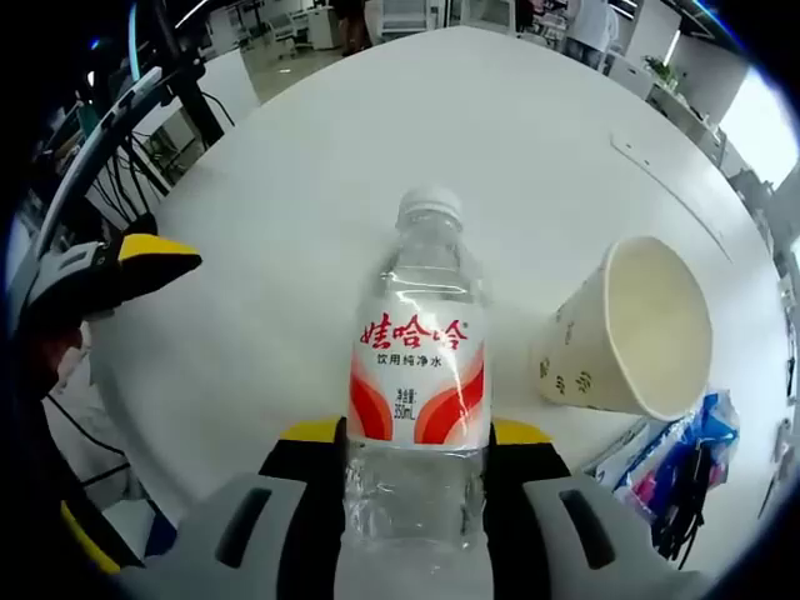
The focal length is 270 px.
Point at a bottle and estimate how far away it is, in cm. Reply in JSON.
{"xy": [420, 403], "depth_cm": 7.4}
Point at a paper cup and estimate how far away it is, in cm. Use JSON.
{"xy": [626, 346], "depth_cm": 10.3}
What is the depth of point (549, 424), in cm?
12.0
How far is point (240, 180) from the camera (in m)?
0.18
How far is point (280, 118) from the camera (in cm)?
22.3
